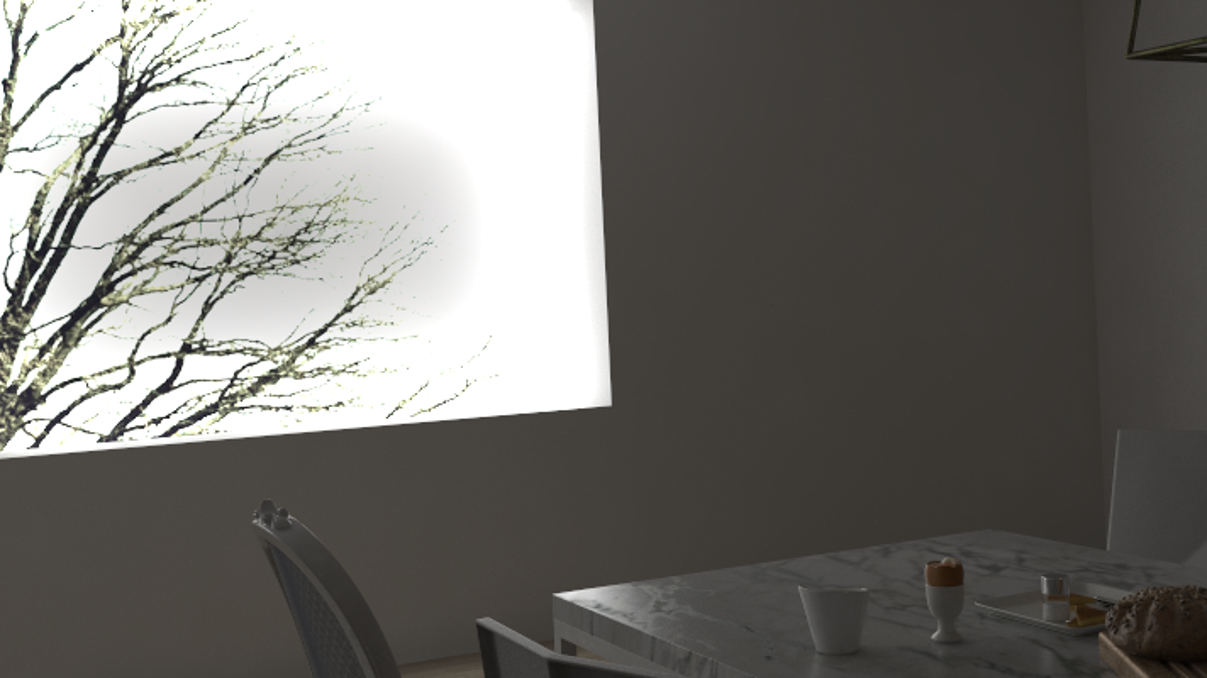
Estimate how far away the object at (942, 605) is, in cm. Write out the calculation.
Endpoints: (943, 557), (945, 643)
Physical span ≈ 11.0 cm
Span in the image = √((945 − 943)² + (643 − 557)²) = 86 px
Focal length ≈ 1500 px
Distance from the camera = focal length × physical span / span in the image = 1500 × 11.0 / 86 = 191.9 cm
